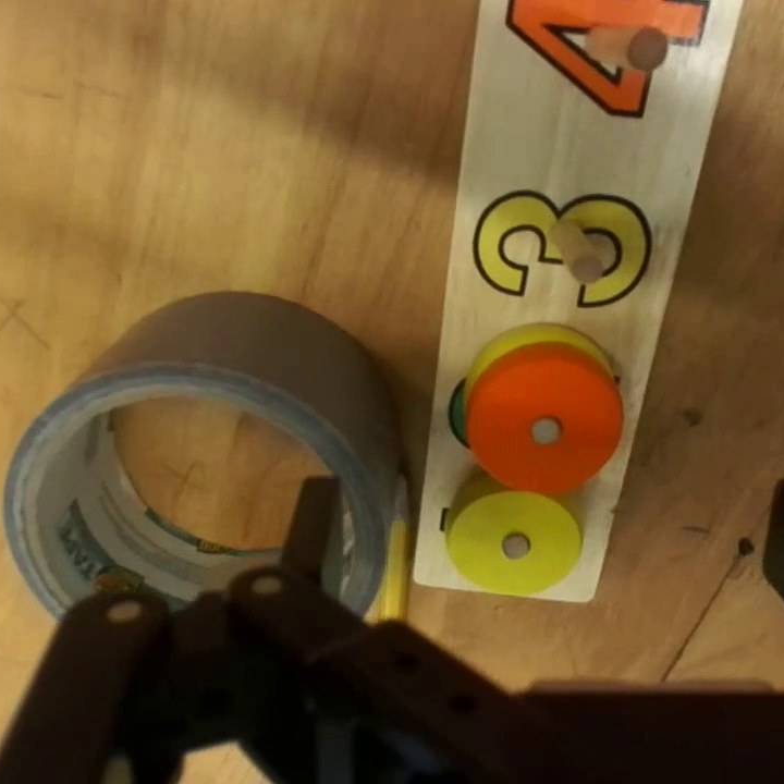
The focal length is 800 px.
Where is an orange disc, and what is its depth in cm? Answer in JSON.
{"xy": [547, 399], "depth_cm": 18.3}
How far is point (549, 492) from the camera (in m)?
0.20
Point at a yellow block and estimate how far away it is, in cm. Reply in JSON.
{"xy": [513, 531], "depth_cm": 21.1}
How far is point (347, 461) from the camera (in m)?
0.17
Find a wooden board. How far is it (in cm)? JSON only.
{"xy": [585, 143], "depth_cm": 18.8}
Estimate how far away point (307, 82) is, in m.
0.19
